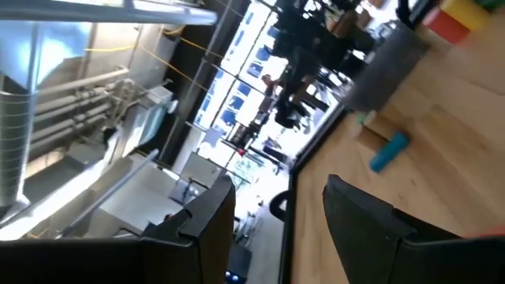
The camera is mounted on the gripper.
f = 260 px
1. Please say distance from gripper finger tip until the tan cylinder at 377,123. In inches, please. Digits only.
14.6
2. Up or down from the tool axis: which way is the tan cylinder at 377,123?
down
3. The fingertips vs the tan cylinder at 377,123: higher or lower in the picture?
lower
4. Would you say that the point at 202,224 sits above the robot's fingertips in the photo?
no
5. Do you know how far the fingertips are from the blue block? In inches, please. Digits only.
13.5
